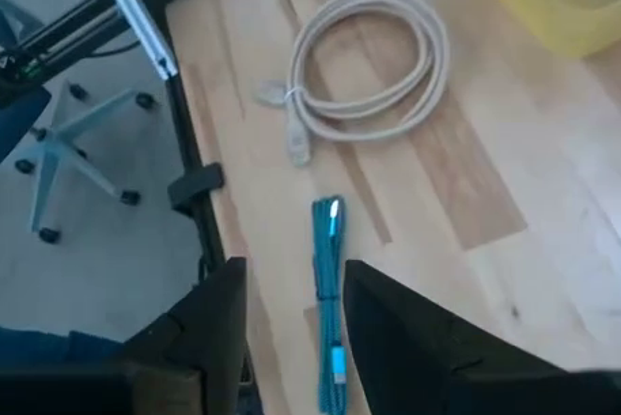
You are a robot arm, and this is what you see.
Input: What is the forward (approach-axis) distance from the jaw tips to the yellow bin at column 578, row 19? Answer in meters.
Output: 0.23 meters.
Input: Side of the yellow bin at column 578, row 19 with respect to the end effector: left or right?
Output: Right.
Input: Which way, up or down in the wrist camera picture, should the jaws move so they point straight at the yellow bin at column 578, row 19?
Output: Up.
